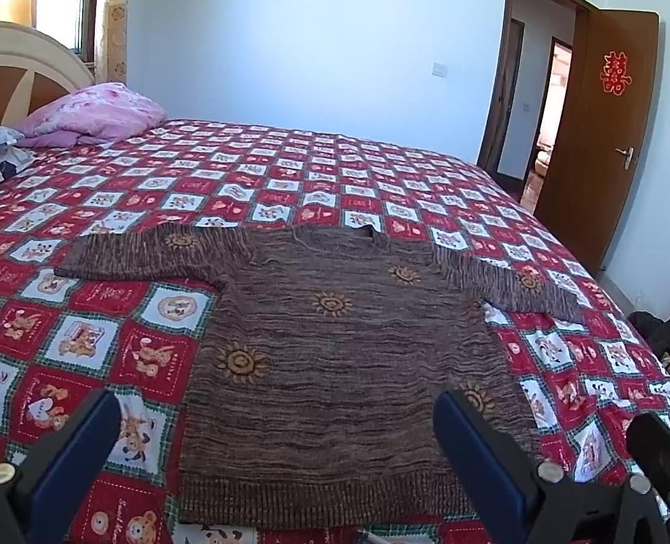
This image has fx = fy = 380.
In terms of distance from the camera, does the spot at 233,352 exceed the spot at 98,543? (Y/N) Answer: Y.
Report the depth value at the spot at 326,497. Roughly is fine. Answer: 282 mm.
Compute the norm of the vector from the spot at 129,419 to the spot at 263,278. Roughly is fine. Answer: 281 mm.
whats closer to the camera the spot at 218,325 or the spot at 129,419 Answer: The spot at 129,419.
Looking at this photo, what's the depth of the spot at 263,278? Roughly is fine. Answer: 526 mm.
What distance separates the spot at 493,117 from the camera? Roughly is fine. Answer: 2406 mm.
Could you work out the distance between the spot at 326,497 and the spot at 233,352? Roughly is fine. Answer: 186 mm.
